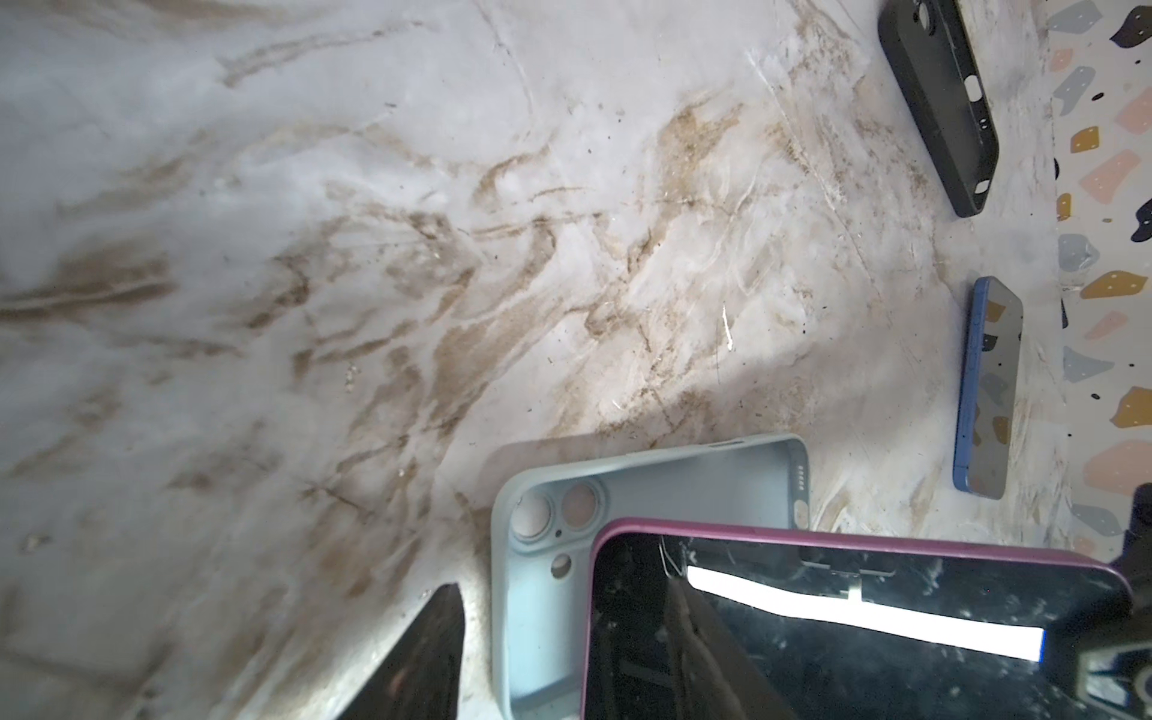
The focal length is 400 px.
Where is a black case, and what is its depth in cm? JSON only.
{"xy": [930, 56], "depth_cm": 24.7}
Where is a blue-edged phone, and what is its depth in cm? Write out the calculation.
Pixel: (998, 308)
Edge pixels: (977, 494), (999, 281)
Apparent size = √((999 - 977)² + (494 - 281)²) = 214 px
Actual size ≈ 14.5 cm
Distance = focal length × actual size / apparent size = 400 × 14.5 / 214 = 27.1 cm
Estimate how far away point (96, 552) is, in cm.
8.5
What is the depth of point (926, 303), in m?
0.27
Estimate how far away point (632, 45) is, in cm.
15.3
